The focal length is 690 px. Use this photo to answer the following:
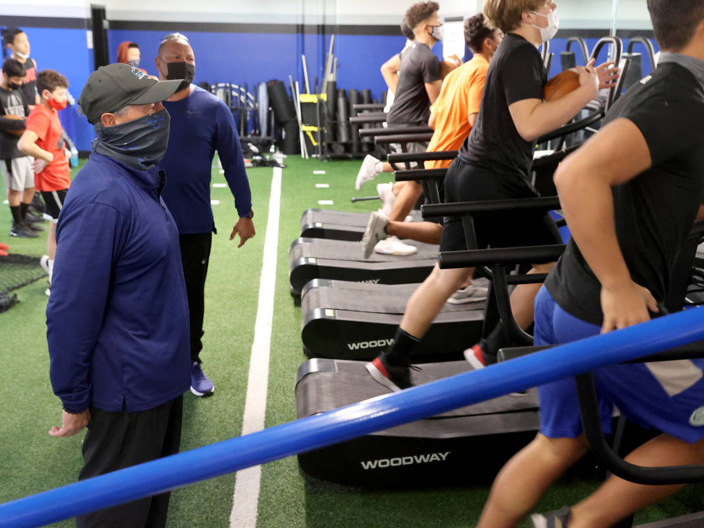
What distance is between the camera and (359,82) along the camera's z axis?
40.1 feet

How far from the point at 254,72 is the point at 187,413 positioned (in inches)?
395

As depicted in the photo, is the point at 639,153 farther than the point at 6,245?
No

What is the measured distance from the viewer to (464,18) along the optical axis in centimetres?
960

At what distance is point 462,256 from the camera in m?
2.17

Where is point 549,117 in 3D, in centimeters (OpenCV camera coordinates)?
(66, -49, 227)

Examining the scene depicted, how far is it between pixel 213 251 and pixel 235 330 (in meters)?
1.91

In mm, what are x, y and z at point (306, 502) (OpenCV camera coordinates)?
(-163, 855, 2462)

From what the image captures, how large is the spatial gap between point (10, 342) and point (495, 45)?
3.16 metres

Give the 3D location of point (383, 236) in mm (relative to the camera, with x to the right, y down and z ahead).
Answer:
(160, -138, 3454)

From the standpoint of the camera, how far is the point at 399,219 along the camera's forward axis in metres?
4.86

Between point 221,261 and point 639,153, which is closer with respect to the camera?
point 639,153

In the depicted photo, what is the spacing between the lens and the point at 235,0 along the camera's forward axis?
11999 mm

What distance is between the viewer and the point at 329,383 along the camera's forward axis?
285 centimetres

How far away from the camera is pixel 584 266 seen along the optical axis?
4.97ft

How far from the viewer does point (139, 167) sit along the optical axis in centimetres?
186

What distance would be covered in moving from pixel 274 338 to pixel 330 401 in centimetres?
139

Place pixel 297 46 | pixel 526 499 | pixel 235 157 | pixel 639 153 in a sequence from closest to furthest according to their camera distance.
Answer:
pixel 639 153 < pixel 526 499 < pixel 235 157 < pixel 297 46

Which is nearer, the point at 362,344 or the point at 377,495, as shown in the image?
the point at 377,495

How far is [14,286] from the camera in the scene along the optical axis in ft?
15.9

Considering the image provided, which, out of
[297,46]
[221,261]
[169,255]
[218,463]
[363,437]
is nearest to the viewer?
[218,463]

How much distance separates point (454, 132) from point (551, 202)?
1.35 metres

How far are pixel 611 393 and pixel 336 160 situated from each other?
9730mm
